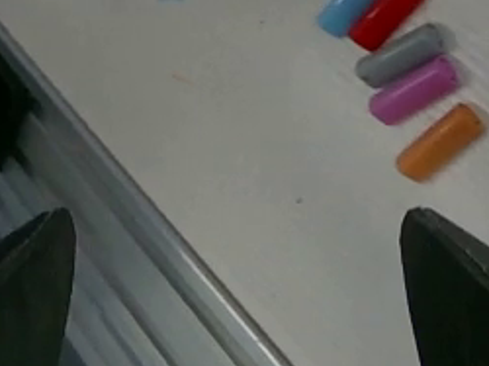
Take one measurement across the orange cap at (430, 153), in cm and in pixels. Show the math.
Real span: about 3.2 cm
Endpoints: (404, 176), (477, 114)
Span in pixels = sqrt((477 - 404)^2 + (176 - 114)^2) = 96 px
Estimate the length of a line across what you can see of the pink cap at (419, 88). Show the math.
Real span: about 3.2 cm
Endpoints: (374, 115), (454, 69)
Span in pixels = sqrt((454 - 374)^2 + (115 - 69)^2) = 92 px
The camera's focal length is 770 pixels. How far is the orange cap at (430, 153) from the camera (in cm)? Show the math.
Distance = focal length * real span / span in pixels = 770 * 3.2 / 96 = 25.7 cm
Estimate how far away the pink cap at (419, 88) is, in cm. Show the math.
Distance = focal length * real span / span in pixels = 770 * 3.2 / 92 = 26.8 cm
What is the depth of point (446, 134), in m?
0.256
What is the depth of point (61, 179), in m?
0.398
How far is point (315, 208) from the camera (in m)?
0.299
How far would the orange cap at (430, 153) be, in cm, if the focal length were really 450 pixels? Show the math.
Distance = focal length * real span / span in pixels = 450 * 3.2 / 96 = 15.0 cm
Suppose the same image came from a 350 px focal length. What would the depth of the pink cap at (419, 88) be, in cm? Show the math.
Distance = focal length * real span / span in pixels = 350 * 3.2 / 92 = 12.2 cm
